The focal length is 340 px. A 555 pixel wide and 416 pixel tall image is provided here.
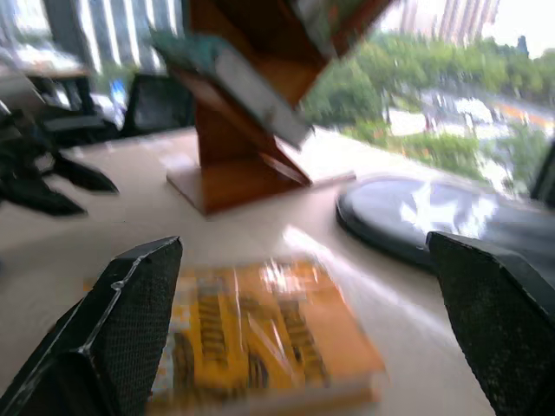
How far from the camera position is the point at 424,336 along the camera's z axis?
0.883 feet

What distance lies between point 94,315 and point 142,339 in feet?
0.05

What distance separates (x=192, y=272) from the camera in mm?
304

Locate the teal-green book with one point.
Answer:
(235, 78)

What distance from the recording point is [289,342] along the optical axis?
0.24 m

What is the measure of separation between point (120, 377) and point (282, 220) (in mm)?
365

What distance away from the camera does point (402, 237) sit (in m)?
0.34

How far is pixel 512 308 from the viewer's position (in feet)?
0.21

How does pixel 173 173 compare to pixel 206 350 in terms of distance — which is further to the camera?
pixel 173 173

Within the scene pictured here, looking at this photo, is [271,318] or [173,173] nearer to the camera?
[271,318]

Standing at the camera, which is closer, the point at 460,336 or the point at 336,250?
the point at 460,336

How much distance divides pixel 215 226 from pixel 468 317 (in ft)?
1.15

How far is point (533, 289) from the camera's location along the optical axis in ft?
0.21

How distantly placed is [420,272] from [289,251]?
13.3 centimetres

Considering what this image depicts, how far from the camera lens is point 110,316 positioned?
62 mm

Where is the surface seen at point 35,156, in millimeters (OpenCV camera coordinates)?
(-219, -48, 314)

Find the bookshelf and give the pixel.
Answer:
(235,169)

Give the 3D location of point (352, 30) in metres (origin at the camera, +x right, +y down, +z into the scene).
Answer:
(0.091, -0.203, 0.389)

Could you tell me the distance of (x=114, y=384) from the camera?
2.44 inches
